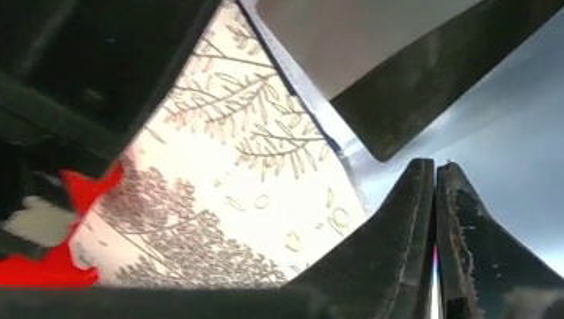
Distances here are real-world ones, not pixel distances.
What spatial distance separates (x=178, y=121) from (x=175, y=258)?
59mm

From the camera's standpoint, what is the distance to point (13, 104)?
0.126 metres

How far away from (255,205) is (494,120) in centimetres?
9.4

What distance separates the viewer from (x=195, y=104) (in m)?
0.225

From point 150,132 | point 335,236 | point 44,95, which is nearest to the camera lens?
point 44,95

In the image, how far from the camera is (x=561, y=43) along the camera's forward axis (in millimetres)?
137

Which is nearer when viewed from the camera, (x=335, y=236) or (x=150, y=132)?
(x=335, y=236)

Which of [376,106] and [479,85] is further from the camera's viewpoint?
[376,106]

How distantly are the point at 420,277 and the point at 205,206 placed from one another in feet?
0.534

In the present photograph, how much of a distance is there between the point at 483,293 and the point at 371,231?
0.093 feet

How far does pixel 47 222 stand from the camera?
0.127 m

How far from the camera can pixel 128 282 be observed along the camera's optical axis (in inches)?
11.59

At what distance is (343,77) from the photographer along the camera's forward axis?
0.584 feet

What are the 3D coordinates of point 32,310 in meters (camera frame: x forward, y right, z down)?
(0.037, -0.012, 0.007)

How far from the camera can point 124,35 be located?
0.142m

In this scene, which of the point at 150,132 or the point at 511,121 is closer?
the point at 511,121

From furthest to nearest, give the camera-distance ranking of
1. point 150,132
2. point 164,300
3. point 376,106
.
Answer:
point 150,132
point 376,106
point 164,300

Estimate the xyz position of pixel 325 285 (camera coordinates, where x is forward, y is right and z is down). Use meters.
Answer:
(0.082, 0.005, 0.015)

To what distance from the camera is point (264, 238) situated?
230 mm

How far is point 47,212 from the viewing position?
126 mm

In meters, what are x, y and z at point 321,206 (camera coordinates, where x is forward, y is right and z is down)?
(0.208, 0.012, 0.014)

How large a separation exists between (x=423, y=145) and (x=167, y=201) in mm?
114

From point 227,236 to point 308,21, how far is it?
93mm
